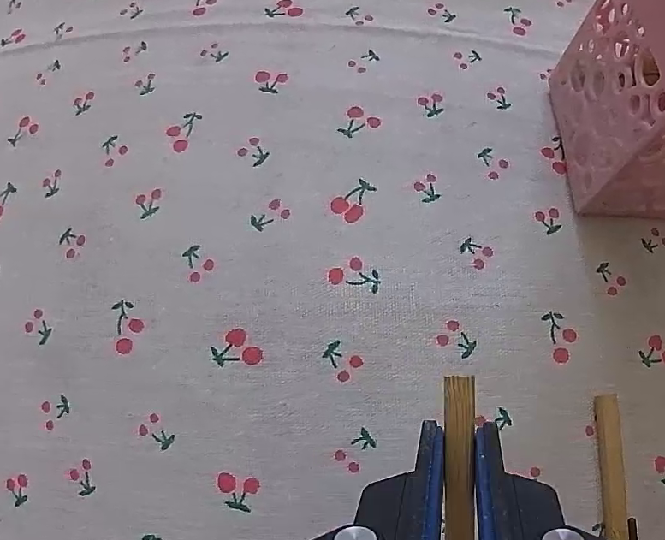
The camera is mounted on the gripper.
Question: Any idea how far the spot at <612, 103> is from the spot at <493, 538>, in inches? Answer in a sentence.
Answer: The distance from the spot at <612, 103> to the spot at <493, 538> is 5.8 inches.

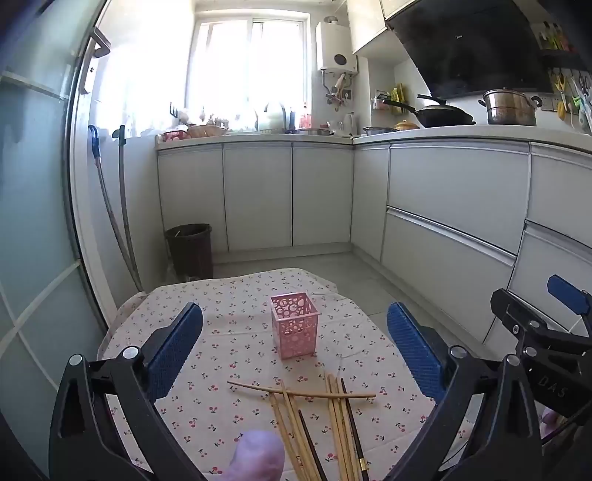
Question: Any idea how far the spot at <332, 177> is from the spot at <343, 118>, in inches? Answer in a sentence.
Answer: The distance from the spot at <332, 177> to the spot at <343, 118> is 30.2 inches.

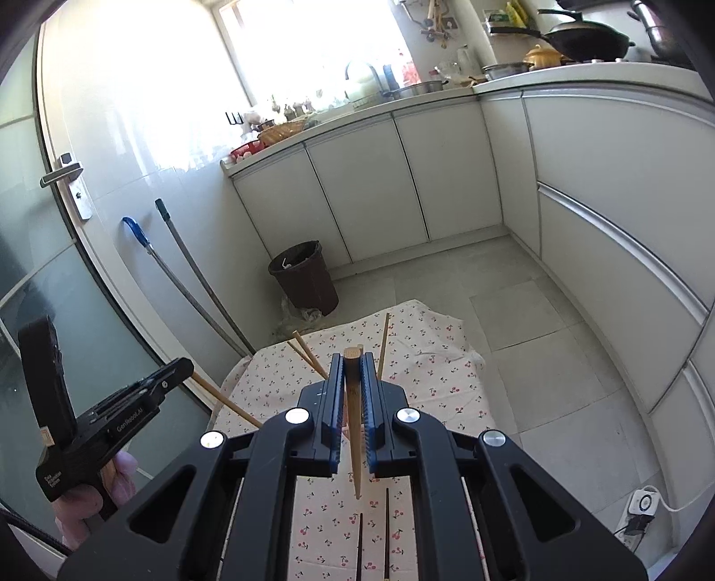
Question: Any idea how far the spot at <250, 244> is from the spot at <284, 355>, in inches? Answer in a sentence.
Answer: The distance from the spot at <250, 244> to the spot at <284, 355> is 29.0 inches.

